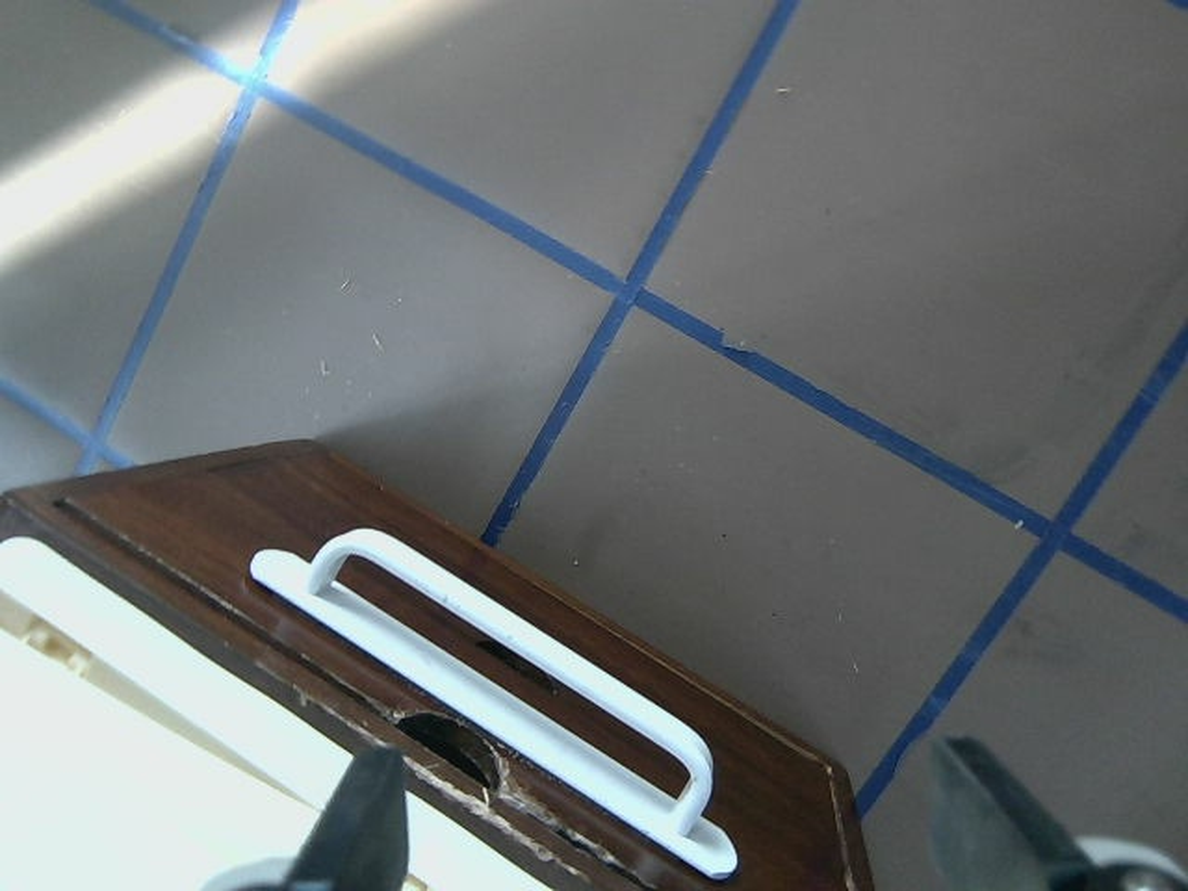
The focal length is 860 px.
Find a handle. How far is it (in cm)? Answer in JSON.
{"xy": [671, 821], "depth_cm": 30.0}
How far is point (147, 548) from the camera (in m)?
0.295
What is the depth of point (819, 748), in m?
0.449
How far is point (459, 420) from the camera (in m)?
0.468
